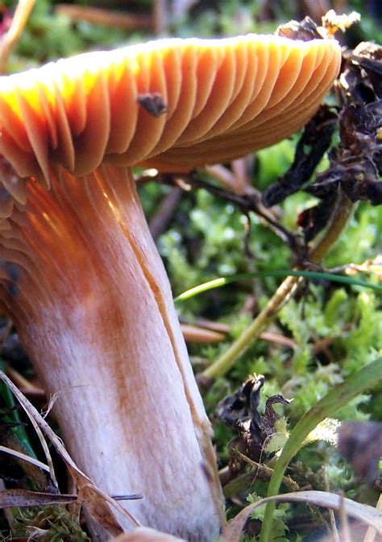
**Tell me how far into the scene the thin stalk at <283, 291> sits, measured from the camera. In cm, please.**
11.2 centimeters

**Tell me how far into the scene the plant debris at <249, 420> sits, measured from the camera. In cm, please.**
9.6 centimeters

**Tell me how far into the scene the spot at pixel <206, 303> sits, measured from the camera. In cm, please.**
13.5 centimeters

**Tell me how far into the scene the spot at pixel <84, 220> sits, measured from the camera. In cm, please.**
9.6 centimeters

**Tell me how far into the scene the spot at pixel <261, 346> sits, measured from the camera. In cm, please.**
12.3 centimeters

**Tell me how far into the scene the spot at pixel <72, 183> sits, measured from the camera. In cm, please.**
9.6 centimeters

